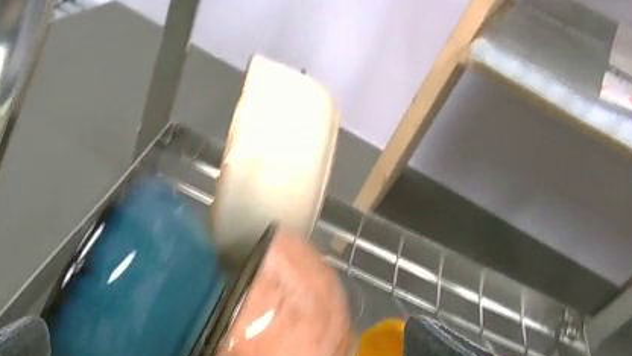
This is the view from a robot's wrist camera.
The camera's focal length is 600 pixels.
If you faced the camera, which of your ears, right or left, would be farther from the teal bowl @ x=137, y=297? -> left
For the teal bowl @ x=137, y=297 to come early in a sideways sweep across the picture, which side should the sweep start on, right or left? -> left
